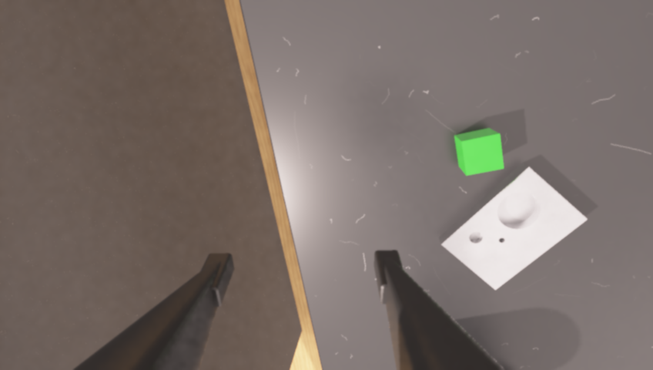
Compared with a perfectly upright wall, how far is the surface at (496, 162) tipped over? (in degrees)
Around 90 deg
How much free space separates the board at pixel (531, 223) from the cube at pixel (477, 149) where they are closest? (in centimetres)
Around 2.0 centimetres
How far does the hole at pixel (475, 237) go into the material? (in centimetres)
Around 0.7 centimetres
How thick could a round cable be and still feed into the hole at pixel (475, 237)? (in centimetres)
Around 1.1 centimetres
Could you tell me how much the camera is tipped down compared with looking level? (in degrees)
Around 70 deg
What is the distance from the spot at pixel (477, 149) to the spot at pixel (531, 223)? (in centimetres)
Around 8.7 centimetres
